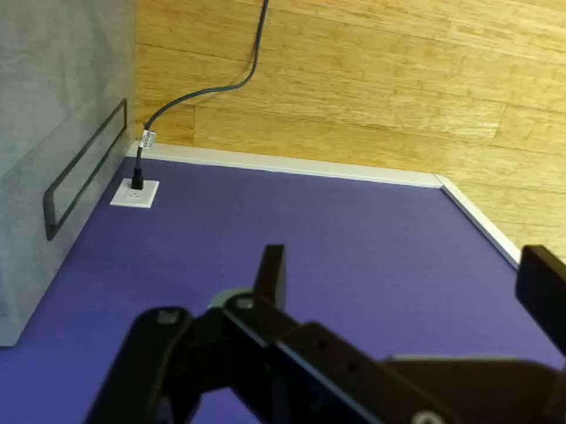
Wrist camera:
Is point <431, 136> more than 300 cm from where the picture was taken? no
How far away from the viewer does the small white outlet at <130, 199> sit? approx. 89 cm
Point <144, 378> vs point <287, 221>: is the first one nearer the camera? yes
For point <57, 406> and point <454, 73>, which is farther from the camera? point <454, 73>
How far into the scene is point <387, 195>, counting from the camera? approx. 110 cm
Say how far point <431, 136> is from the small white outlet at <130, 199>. approx. 82 cm
